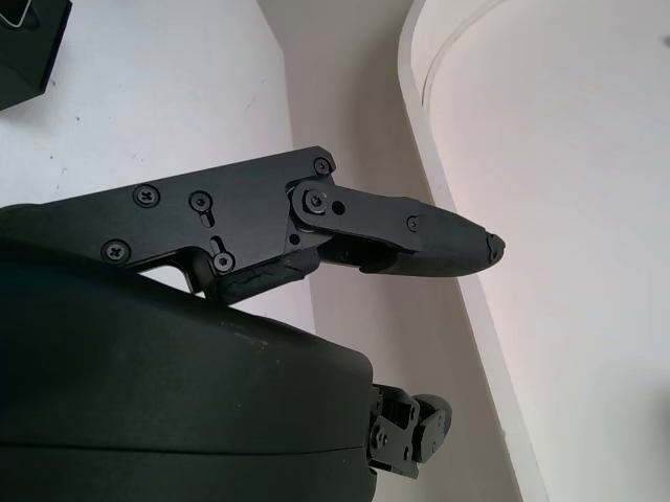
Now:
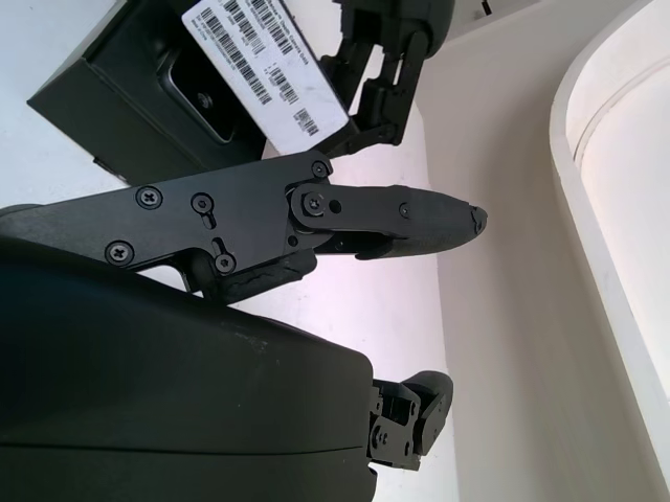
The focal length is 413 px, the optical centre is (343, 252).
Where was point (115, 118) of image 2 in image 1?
out of view
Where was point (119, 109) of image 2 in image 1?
out of view
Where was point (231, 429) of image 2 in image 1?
on the gripper
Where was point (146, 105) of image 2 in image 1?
out of view
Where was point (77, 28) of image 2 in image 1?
out of view
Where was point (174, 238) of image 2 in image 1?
on the gripper
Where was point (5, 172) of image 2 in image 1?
out of view
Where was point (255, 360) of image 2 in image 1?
on the gripper
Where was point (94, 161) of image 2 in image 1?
out of view
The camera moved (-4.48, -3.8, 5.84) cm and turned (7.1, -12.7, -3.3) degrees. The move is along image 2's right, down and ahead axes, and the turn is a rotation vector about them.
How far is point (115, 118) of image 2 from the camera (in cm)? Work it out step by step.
In image 1: out of view, so can't triangulate
Depth by eye: about 15.6 cm
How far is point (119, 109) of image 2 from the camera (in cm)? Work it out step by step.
In image 1: out of view, so can't triangulate
Depth by eye: about 15.2 cm
